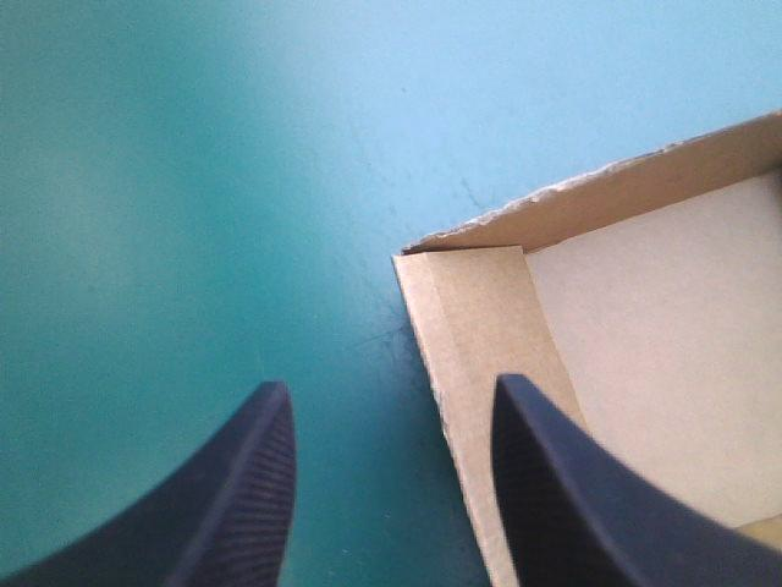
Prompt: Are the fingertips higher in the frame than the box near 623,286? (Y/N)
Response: N.

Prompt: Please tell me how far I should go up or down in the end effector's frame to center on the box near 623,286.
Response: You'd move 2.1 inches down.

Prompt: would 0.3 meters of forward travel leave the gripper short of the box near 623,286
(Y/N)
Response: N

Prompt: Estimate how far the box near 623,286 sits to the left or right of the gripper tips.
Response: From here, 4.9 inches to the right.

